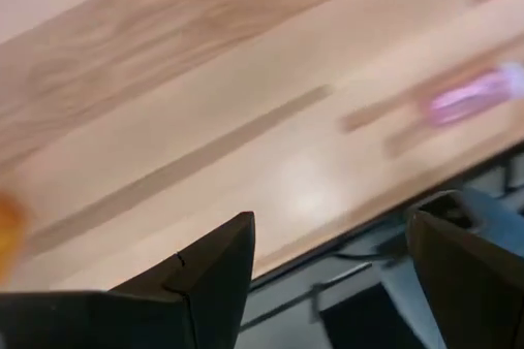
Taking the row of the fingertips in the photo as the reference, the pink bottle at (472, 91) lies above it.
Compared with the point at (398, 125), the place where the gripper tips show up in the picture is lower.
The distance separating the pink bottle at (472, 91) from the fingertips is 7.1 inches.
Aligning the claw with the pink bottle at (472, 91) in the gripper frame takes 4.3 inches right and 1.0 inches up.
